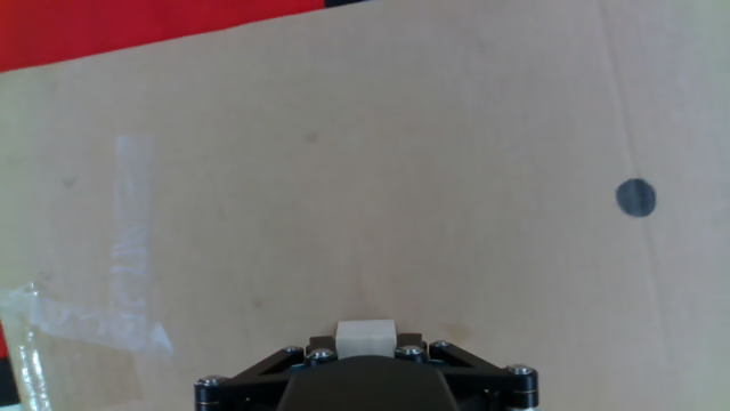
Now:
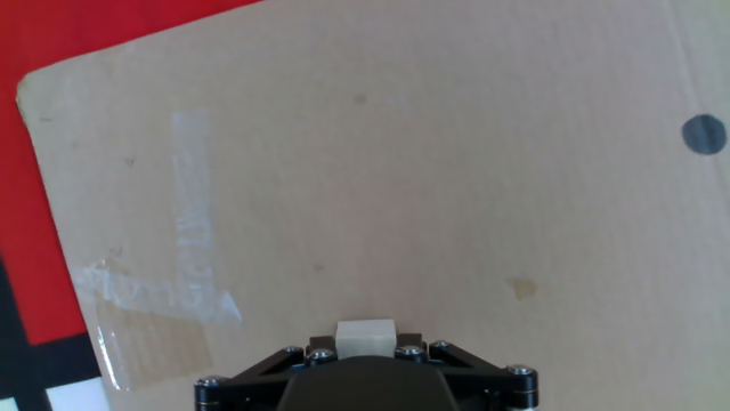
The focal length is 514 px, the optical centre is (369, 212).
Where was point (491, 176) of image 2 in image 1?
[434, 223]
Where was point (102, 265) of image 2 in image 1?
[30, 288]
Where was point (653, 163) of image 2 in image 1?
[587, 221]
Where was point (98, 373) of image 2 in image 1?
[17, 400]
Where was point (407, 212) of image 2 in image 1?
[350, 253]
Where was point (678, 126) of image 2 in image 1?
[613, 187]
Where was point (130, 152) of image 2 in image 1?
[67, 173]
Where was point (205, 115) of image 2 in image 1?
[150, 141]
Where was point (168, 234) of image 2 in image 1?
[102, 260]
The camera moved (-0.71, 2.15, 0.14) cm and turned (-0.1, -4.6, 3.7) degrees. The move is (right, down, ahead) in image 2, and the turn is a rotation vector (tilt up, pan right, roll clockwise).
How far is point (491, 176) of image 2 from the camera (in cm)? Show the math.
Match in image 1: (434, 223)
Lens distortion: small
With the camera's turn undone = (434, 223) rotated by (0.1, 4.6, -3.7) degrees = (477, 217)
Parallax in y = 217 − 176 = 41 px
Pixels from centre = 217 − 212 = 5 px
Depth = (focal length × move down − pixels from centre × move ahead) ÷ parallax = (514 × 2.15 − 5 × 0.14) ÷ 41 = (1105.1 − 0.7) ÷ 41 = 1104.4 ÷ 41 = 26.9 cm
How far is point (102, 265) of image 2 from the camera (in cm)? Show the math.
Match in image 1: (30, 288)
Lens distortion: small
With the camera's turn undone = (30, 288) rotated by (0.1, 4.6, -3.7) degrees = (92, 303)
Parallax in y = 303 − 265 = 38 px
Pixels from centre = 303 − 212 = 91 px
Depth = (focal length × move down − pixels from centre × move ahead) ÷ parallax = (514 × 2.15 − 91 × 0.14) ÷ 38 = (1105.1 − 12.74) ÷ 38 = 1092.36 ÷ 38 = 28.7 cm
